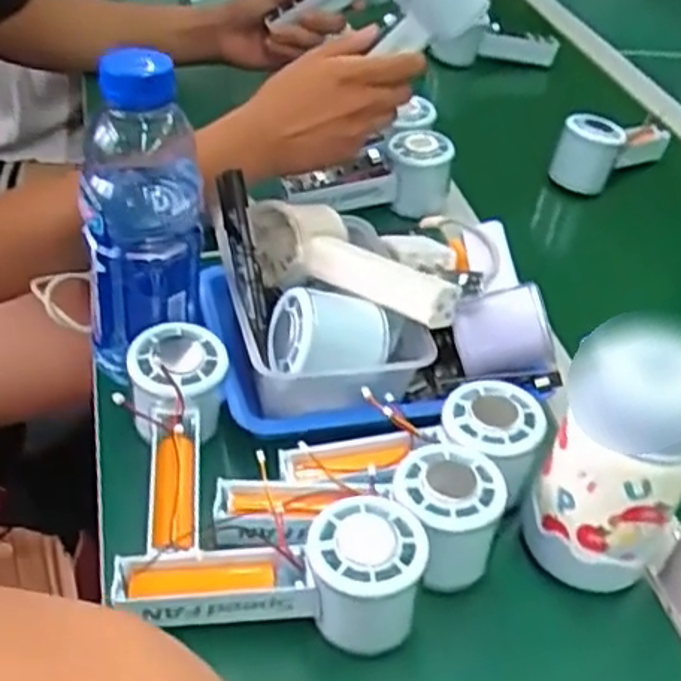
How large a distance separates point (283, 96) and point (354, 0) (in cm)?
33.0

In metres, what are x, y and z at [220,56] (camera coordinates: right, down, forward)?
(-0.123, -0.291, 0.893)

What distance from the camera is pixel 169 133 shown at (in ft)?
1.598

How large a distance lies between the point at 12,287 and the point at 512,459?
0.365 m

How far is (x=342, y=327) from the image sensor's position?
51.7cm

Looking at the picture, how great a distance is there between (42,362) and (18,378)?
3.4 cm

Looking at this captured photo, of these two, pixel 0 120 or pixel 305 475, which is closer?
pixel 305 475

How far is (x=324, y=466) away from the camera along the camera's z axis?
490mm

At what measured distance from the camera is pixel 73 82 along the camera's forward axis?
3.067 feet

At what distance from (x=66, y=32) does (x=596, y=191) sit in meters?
0.558

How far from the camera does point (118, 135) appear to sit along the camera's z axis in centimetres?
46.5

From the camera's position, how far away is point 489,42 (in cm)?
116.6

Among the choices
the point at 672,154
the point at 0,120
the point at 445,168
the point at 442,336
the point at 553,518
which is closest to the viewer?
the point at 553,518

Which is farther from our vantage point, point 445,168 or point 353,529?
point 445,168

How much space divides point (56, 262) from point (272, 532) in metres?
0.262

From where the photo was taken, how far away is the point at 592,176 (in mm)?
875

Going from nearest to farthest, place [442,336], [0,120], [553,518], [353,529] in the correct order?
[353,529] < [553,518] < [442,336] < [0,120]

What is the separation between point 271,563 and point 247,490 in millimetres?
48

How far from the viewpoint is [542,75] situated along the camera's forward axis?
1.177 m

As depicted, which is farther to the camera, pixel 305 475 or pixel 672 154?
pixel 672 154

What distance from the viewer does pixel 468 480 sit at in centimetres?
45.1

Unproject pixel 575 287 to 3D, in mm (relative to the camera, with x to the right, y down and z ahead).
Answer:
(257, -58, 968)

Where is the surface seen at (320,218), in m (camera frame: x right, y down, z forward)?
(-0.014, -0.081, 0.586)
